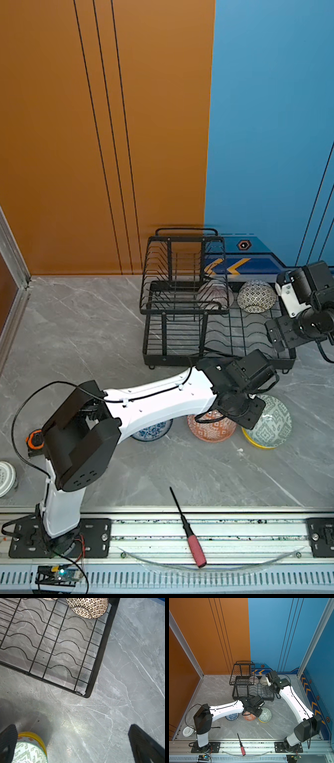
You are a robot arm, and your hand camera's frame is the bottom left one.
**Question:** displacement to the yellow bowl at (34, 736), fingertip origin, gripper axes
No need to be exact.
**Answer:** Left 90 mm, down 161 mm and forward 100 mm

